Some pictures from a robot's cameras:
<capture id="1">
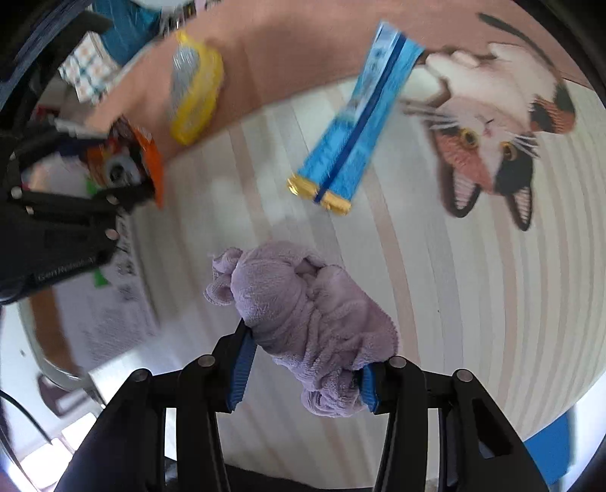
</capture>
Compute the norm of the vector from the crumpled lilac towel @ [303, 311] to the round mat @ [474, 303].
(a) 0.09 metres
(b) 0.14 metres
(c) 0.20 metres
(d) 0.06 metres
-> (b) 0.14 metres
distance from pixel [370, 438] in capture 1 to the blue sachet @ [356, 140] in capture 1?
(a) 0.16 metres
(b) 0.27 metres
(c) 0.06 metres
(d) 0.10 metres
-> (b) 0.27 metres
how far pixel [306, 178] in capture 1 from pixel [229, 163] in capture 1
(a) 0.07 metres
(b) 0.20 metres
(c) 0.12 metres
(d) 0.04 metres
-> (a) 0.07 metres
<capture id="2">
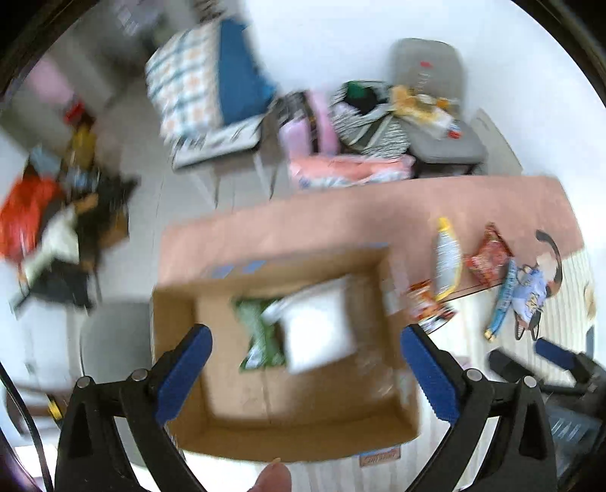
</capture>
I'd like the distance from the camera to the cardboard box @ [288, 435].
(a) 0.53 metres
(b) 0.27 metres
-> (b) 0.27 metres
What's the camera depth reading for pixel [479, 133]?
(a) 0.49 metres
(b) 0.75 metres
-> (b) 0.75 metres
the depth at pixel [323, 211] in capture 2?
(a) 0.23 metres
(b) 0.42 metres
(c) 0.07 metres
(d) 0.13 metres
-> (b) 0.42 metres
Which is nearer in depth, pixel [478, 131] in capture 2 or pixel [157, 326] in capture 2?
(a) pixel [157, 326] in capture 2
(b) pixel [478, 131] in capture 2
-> (a) pixel [157, 326] in capture 2
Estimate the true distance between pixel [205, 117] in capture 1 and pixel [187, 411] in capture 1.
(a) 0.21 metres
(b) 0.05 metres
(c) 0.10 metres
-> (a) 0.21 metres
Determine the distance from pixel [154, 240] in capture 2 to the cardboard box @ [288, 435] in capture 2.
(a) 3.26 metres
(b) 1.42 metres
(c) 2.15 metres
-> (b) 1.42 metres
